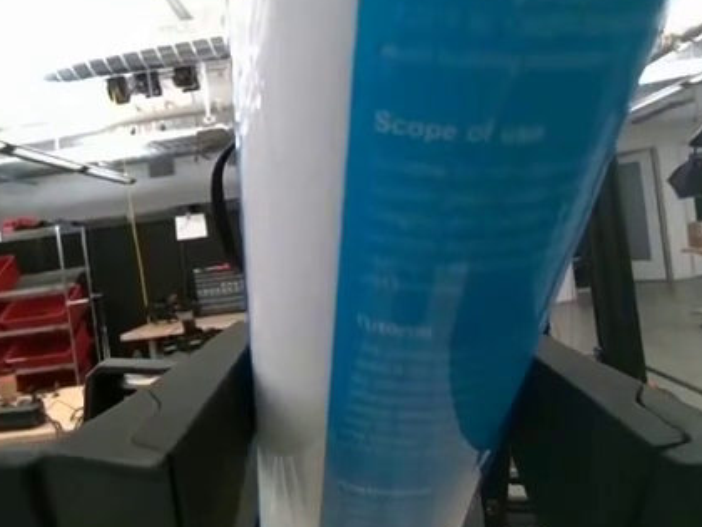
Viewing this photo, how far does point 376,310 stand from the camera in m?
0.071

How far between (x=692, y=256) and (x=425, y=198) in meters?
5.558

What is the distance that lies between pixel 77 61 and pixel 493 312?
4447mm

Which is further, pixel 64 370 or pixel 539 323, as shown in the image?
pixel 64 370

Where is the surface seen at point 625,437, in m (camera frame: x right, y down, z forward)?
(0.033, 0.021, 0.066)

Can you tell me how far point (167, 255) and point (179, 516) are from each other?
16.495 feet

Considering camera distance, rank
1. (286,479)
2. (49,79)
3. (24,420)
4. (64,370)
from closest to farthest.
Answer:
(286,479) < (24,420) < (49,79) < (64,370)

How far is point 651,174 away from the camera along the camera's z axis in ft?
16.169

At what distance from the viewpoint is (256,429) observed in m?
0.097

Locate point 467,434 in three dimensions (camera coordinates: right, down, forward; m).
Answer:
(0.018, 0.027, 0.086)

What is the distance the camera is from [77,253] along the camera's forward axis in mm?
4692

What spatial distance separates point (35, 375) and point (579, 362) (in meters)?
5.012

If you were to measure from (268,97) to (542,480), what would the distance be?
71mm

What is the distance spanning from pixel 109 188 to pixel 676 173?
5.092 metres

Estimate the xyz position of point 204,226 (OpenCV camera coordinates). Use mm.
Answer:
(-1343, -337, 4901)

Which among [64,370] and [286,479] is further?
[64,370]

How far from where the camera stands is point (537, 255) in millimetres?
69

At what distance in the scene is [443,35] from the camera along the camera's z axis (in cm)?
5.3

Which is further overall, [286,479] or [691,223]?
[691,223]

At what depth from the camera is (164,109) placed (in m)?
4.436

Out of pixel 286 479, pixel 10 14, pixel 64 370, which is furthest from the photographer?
pixel 64 370

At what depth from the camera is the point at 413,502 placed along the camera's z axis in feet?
0.303

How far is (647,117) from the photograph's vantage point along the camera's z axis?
4930 mm
